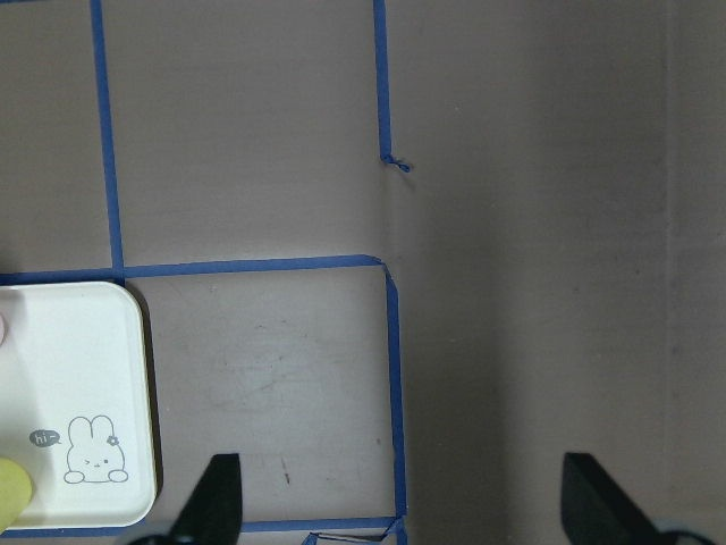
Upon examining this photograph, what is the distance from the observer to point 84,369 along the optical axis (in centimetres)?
47.2

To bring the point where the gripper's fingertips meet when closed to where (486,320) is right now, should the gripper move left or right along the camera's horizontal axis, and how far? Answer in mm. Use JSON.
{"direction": "right", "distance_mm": 93}

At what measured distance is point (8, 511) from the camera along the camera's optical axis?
441 mm

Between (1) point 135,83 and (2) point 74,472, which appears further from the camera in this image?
(2) point 74,472

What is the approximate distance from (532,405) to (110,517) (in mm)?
397

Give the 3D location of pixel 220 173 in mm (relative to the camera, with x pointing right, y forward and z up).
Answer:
(-126, 456, 88)

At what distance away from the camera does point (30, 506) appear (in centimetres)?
48.3

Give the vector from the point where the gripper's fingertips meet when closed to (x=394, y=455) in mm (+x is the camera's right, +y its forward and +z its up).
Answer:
(13, 313, -106)

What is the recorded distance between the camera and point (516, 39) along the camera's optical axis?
440mm

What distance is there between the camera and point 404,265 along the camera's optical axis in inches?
18.05

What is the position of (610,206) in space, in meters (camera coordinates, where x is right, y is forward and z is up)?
(0.209, 0.450, 0.059)

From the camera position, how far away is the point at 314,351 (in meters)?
0.467

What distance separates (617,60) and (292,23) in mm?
275

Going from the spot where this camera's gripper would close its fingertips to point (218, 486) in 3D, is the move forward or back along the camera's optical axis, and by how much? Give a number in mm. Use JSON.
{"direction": "back", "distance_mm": 35}

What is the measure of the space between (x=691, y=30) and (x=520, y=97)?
0.498 feet

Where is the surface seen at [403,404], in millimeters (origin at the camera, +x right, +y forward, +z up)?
(33, 469, -116)

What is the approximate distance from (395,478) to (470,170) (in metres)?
0.281

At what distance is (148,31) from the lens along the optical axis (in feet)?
1.466

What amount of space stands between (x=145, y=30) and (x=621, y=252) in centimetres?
44.9

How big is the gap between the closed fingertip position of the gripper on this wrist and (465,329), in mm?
311

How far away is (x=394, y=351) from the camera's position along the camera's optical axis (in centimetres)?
46.5

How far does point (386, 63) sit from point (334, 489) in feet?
1.241

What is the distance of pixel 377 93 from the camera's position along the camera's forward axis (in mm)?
447
